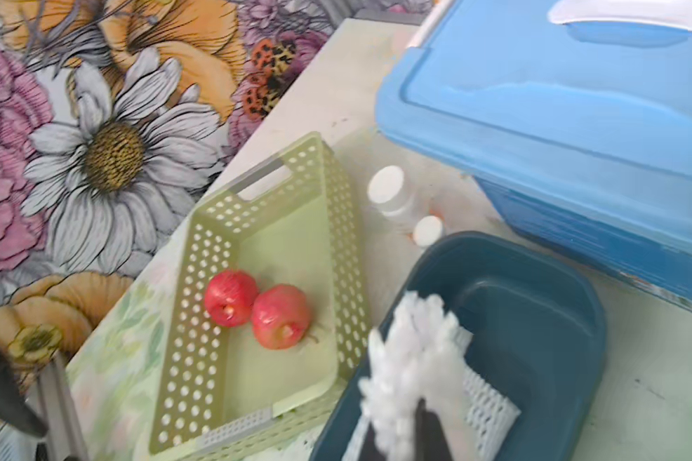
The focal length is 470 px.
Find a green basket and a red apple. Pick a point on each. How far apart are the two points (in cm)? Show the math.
Green basket: pixel (243, 396), depth ~ 50.5 cm
Red apple: pixel (280, 317), depth ~ 47.9 cm
Difference in the image plane ~ 9.8 cm
Depth difference = 50.5 - 47.9 = 2.6 cm
Distance = sqrt(difference in the image plane**2 + depth difference**2) = sqrt(9.8**2 + 2.6**2) = 10.1 cm
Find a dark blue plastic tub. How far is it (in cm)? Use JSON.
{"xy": [528, 309], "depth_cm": 40.8}
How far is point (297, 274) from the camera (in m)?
0.571
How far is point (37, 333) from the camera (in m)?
0.708
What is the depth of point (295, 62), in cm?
88.2
